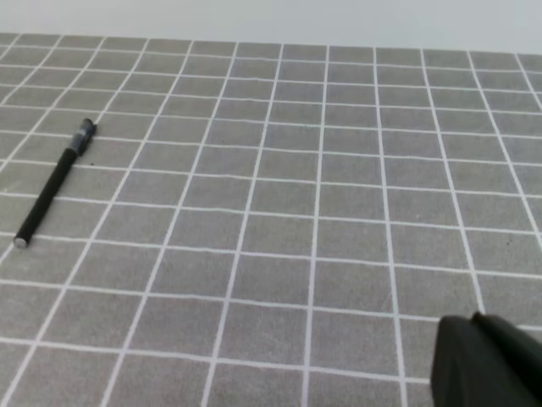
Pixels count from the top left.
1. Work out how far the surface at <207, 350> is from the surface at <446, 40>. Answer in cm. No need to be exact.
I get 45 centimeters.
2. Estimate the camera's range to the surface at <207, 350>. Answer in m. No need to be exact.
Roughly 0.28 meters.
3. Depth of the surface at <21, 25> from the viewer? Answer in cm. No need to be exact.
60 centimeters.
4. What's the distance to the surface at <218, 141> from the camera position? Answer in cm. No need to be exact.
Close to 43 centimeters.
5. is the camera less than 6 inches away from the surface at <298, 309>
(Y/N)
N.
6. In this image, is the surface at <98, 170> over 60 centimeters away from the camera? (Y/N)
N.
